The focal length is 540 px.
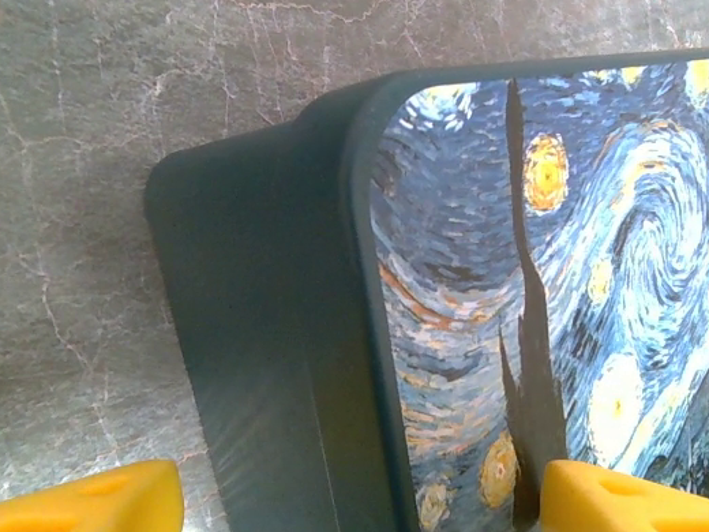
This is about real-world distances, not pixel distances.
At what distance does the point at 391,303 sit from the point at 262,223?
0.97 inches

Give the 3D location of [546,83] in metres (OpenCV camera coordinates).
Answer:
(0.030, -0.028, 0.085)

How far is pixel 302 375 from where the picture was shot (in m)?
0.08

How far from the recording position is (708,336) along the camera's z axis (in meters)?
0.14

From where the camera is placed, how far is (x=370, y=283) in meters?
0.07

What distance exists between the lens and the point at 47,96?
0.11 m

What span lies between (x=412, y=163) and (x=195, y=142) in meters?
0.07

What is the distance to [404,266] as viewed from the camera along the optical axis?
0.07 m

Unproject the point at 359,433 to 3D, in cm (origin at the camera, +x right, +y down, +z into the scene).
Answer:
(0.1, 2.3, 7.2)

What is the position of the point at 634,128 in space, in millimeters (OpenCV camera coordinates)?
(54, -26, 103)

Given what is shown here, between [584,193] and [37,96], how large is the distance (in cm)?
10.4

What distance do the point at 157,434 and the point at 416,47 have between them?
0.13 metres

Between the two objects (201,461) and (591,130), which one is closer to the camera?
(591,130)

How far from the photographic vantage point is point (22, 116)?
10.3 cm

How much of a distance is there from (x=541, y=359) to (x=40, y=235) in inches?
3.85

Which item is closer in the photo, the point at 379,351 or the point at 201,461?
the point at 379,351

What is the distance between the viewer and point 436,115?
2.75 inches

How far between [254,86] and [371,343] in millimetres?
92

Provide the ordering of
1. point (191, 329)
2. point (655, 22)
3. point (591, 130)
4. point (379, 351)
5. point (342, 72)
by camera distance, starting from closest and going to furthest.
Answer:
1. point (379, 351)
2. point (591, 130)
3. point (191, 329)
4. point (342, 72)
5. point (655, 22)

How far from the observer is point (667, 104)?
0.367ft

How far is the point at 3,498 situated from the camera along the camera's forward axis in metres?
0.10

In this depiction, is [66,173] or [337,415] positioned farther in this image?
[66,173]

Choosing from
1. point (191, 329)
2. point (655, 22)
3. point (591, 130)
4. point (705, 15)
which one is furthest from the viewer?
point (705, 15)
